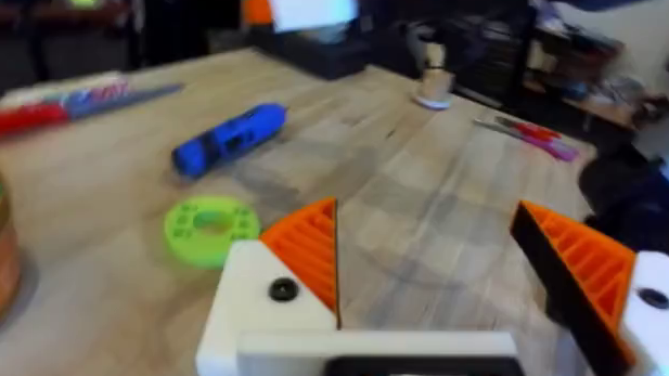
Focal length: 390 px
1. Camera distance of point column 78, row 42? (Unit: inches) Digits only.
111.6
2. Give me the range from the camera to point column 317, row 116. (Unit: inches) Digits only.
26.9
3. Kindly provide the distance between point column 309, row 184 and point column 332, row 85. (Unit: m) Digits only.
0.388
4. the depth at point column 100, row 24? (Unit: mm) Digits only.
3036
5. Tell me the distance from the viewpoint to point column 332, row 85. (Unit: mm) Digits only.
827
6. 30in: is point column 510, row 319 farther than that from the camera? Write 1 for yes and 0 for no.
0
